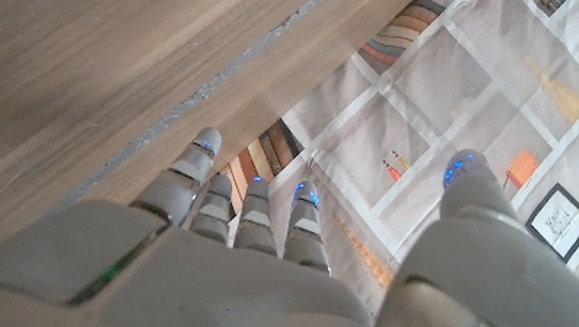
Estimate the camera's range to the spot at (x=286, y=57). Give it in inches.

Roughly 14.8 in from the viewpoint.

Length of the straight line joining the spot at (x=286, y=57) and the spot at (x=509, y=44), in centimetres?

Straight line: 49.2 cm.

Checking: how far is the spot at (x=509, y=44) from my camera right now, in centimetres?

Roughly 60.6 cm from the viewpoint.

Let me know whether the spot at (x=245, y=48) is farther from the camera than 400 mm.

Nope.

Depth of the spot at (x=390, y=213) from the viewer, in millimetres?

Roughly 551 mm.

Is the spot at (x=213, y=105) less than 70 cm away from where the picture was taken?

Yep.

